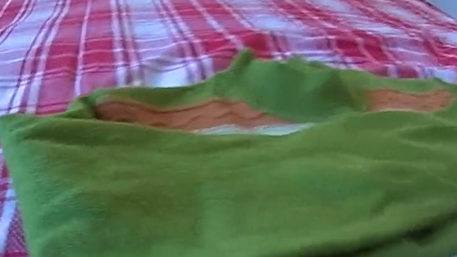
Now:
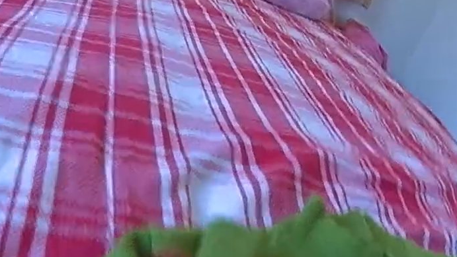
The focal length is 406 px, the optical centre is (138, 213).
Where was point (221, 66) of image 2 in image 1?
[183, 6]
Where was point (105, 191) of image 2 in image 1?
[73, 91]
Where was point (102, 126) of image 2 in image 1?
[73, 61]
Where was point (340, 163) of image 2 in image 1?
[290, 36]
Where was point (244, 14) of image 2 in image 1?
out of view
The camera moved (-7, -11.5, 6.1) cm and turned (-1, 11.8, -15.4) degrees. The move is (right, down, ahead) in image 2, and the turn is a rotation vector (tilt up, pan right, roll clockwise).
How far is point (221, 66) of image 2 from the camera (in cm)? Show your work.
Match in image 1: (183, 6)
Lens distortion: too large to triangulate
Estimated depth ≈ 48.4 cm
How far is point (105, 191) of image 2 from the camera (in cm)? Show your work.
Match in image 1: (73, 91)
Lens distortion: too large to triangulate
Estimated depth ≈ 25.1 cm
